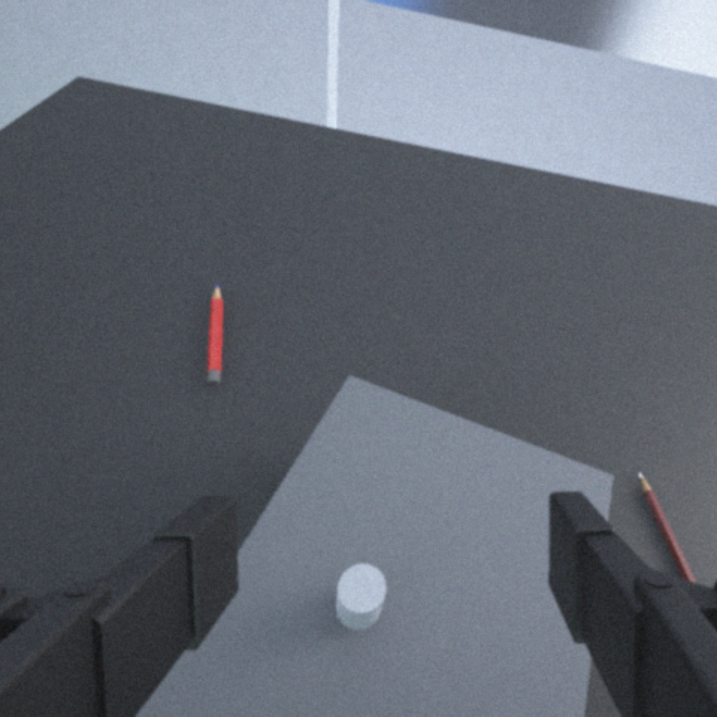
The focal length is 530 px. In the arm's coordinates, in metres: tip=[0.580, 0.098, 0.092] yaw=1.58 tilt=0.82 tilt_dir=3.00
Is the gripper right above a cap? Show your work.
Cap: pixel (360, 596)
Spot straight below the gripper: (363, 660)
Error right in the picture ≈ -0.004 m
Error up in the picture ≈ 0.018 m
Picture right, in the arm's axes = (cos(yaw), sin(yaw)) = (cos(1.58), sin(1.58)) = (-0.009, 1.000)
Picture up, in the arm's axes = (-sin(yaw), cos(yaw)) = (-1.000, -0.009)
Move = error right · picture right + error up · picture up = -0.004 · (-0.009, 1.000) + 0.018 · (-1.000, -0.009) = (-0.018, -0.004) m
New position = tip + move = (0.580, 0.098) + (-0.018, -0.004) = (0.562, 0.094) m
Length of the move = √((-0.018)² + (-0.004)²) = 0.018 m
Lined up (within 0.02 m)? 0.018 < 0.02, so yes
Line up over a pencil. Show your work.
Pencil: pixel (666, 532)
Spot straight below the gripper: (363, 660)
Error right in the picture ≈ 0.227 m
Error up in the picture ≈ 0.110 m
Picture right, in the arm's axes = (cos(yaw), sin(yaw)) = (cos(1.58), sin(1.58)) = (-0.009, 1.000)
Picture up, in the arm's axes = (-sin(yaw), cos(yaw)) = (-1.000, -0.009)
Move = error right · picture right + error up · picture up = 0.227 · (-0.009, 1.000) + 0.110 · (-1.000, -0.009) = (-0.112, 0.226) m
New position = tip + move = (0.580, 0.098) + (-0.112, 0.226) = (0.468, 0.324) m
Length of the move = √((-0.112)² + 0.226²) = 0.252 m
Lined up before moving (within 0.02 m)? 0.252 ≥ 0.02, so no
